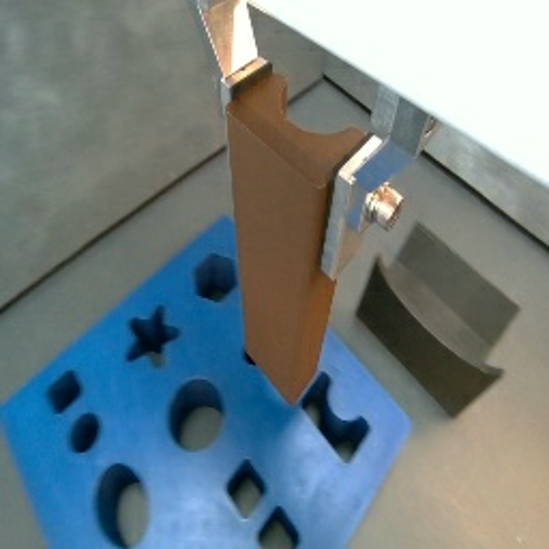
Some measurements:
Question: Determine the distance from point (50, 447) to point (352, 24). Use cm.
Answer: approx. 27.3 cm

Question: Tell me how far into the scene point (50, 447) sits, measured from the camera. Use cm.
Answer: approx. 23.7 cm

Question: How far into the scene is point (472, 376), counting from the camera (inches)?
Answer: approx. 10.5 in

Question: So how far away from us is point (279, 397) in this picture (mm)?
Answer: approx. 259 mm

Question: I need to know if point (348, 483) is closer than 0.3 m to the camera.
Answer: yes

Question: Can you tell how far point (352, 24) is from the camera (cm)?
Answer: approx. 7.5 cm

